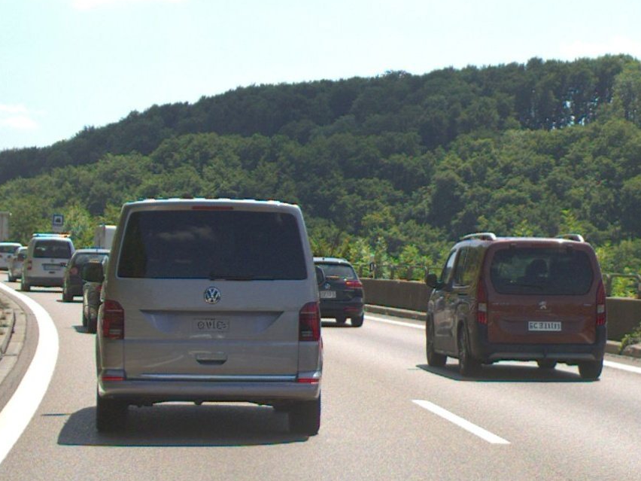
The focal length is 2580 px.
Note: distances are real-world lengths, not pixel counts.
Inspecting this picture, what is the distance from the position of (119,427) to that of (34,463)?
2.60 meters

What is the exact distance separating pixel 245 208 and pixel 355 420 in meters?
3.63

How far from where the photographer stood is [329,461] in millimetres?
18774

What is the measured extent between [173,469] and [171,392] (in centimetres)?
224

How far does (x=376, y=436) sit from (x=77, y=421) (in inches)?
114

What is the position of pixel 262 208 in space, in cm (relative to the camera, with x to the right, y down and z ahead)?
(-45, -25, 2035)

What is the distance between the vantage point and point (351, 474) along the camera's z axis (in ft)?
58.1

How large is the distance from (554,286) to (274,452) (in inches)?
496

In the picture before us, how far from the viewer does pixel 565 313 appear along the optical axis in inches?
1245

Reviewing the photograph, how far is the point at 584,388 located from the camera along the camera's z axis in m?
29.9

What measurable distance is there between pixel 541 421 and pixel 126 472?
7084 mm

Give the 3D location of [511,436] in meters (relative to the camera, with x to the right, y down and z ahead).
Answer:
(1.61, 1.64, 21.67)

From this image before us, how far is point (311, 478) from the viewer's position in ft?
57.1

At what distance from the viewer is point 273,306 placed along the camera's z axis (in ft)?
66.3

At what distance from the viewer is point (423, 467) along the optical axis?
60.5 ft

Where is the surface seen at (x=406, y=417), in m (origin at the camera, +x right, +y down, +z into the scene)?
(0.81, 1.64, 24.11)

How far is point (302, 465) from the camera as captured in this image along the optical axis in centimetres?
1853

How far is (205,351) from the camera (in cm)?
2009
